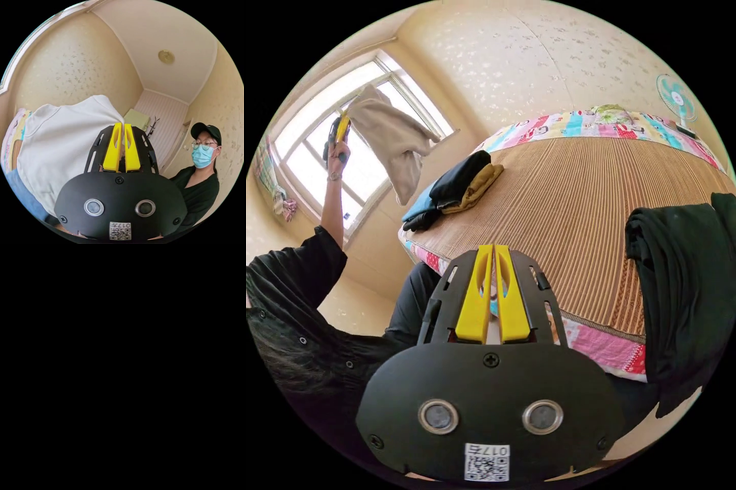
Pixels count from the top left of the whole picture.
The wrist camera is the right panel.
As for the woven mat near <572, 193> and the spot at <367, 244>, the farther away is the spot at <367, 244>.
The z-distance from the camera to the spot at <597, 163> is 0.362 metres.
Along the camera's viewing axis, the spot at <564, 294> is 0.233 metres out.
The spot at <558, 195> appears at a camera distance of 0.369 metres.
Judging by eye, the spot at <517, 307> is 0.072 metres from the camera.
Looking through the camera, the spot at <601, 317> is about 0.179 metres away.
As the crow flies, the woven mat near <572, 193> to the spot at <601, 317> is 0.315 metres.
